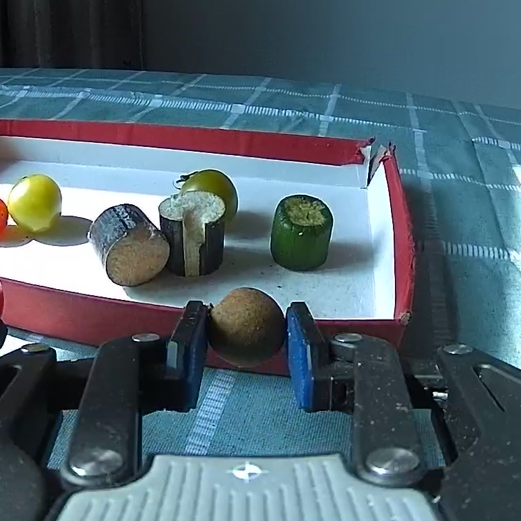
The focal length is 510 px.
If the camera moved only as far as the light green tomato at (x=35, y=201) is away, would it still fall short of the tan round fruit at (x=244, y=329)? Return JSON.

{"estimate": "no"}

Suppose someone rolled the tan round fruit at (x=244, y=329) directly at the light green tomato at (x=35, y=201). Would it head toward the right or left of the photo? Return JSON.

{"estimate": "left"}

If the image is revealed gradually from the bottom up, which of the light green tomato at (x=35, y=201) or the tan round fruit at (x=244, y=329) appears last? Return JSON.

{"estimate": "the light green tomato"}

Measuring distance in pixels from the image's bottom edge, which of the light green tomato at (x=35, y=201) or the tan round fruit at (x=244, y=329) is closer? Return JSON.

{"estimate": "the tan round fruit"}

Going left to right through the image, is the light green tomato at (x=35, y=201) the first of the light green tomato at (x=35, y=201) and the tan round fruit at (x=244, y=329) you would count? Return JSON.

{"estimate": "yes"}

Suppose a cable pulls the light green tomato at (x=35, y=201) and the tan round fruit at (x=244, y=329) toward the lens at the same speed. Does the light green tomato at (x=35, y=201) arrive first? Return JSON.

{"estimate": "no"}

